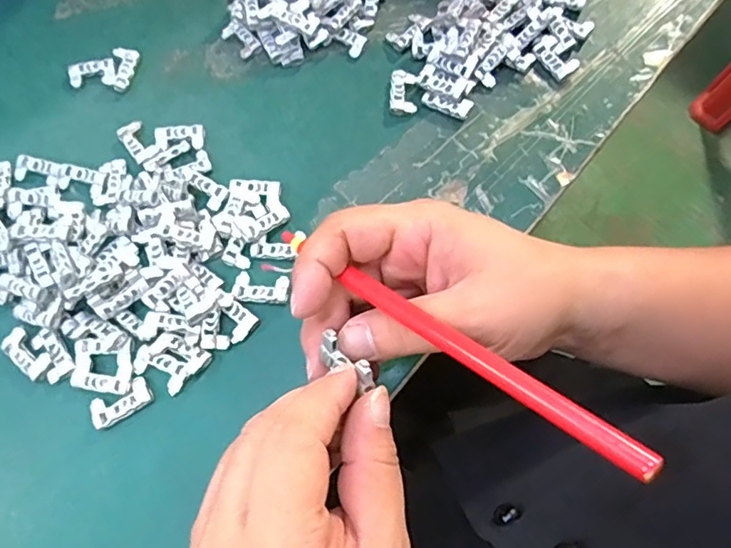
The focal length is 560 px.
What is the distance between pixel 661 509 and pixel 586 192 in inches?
41.99

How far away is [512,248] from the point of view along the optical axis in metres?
0.222

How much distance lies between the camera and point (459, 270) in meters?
0.219

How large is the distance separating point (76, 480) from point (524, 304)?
234 mm

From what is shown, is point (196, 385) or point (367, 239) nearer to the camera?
point (367, 239)

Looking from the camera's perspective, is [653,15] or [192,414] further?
[653,15]

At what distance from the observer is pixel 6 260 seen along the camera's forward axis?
1.018 ft

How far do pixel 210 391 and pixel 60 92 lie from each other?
231 millimetres

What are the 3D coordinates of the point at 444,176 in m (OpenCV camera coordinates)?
(0.047, -0.058, 0.332)

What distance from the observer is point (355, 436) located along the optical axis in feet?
0.630

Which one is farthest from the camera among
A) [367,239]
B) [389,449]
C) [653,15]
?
[653,15]

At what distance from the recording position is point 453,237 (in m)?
0.215

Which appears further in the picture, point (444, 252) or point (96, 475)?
point (96, 475)

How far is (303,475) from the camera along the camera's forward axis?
16.6 cm

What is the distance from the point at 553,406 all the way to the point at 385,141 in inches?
8.43

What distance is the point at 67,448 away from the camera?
283mm

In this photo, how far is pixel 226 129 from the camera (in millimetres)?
353

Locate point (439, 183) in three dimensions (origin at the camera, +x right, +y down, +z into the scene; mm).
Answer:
(44, -53, 330)

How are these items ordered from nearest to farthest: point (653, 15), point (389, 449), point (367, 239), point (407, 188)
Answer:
point (389, 449) < point (367, 239) < point (407, 188) < point (653, 15)

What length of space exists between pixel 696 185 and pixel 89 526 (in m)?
1.231

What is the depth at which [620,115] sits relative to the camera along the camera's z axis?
0.344m

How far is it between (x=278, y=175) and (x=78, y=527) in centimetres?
21.3

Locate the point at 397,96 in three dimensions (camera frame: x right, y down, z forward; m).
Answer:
(0.020, -0.111, 0.348)
